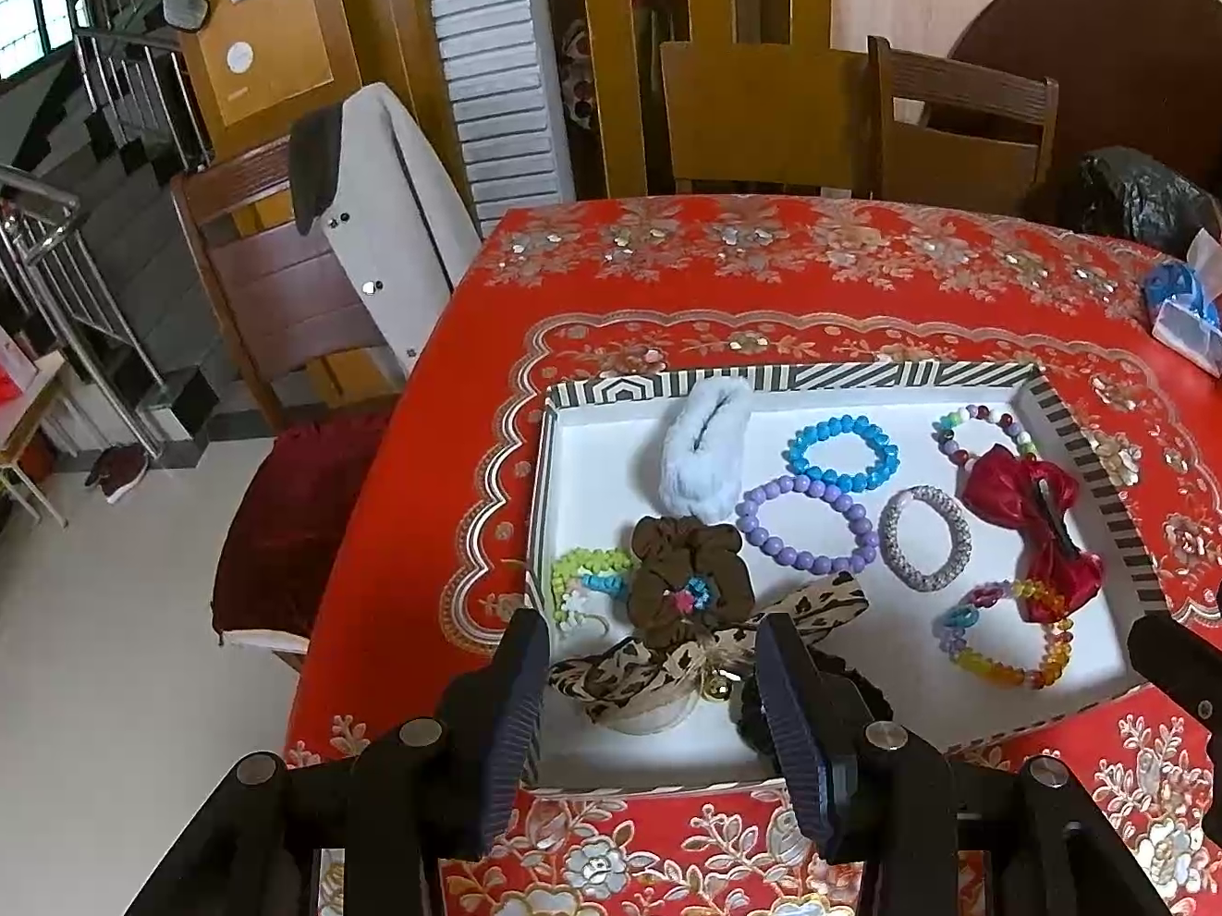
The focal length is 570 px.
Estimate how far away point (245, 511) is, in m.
0.74
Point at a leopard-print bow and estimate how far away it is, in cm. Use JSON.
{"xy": [622, 682], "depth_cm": 21.6}
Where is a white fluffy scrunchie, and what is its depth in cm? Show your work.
Location: (704, 441)
Opposite edges: (664, 443), (743, 453)
Size in pixels = sqrt((743 - 664)^2 + (453 - 443)^2) = 80 px
True size ≈ 4.1 cm
Distance from the camera = focal length * true size / size in pixels = 570 * 4.1 / 80 = 29.2 cm
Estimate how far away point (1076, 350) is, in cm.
38.7
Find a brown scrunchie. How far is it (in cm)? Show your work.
Location: (674, 549)
Opposite edges: (629, 589), (745, 565)
Size in pixels = sqrt((745 - 629)^2 + (589 - 565)^2) = 118 px
True size ≈ 5.4 cm
Distance from the camera = focal length * true size / size in pixels = 570 * 5.4 / 118 = 26.1 cm
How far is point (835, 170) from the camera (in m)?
0.86
